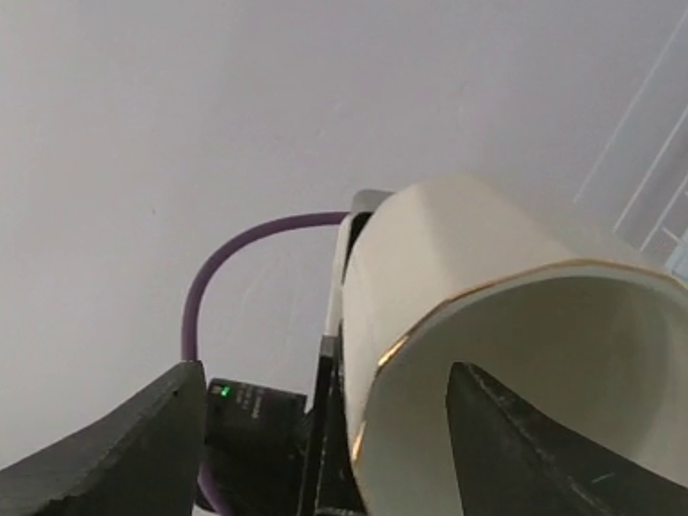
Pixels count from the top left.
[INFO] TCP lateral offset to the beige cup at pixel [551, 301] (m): right 0.06
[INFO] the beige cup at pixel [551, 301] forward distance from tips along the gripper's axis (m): 0.03
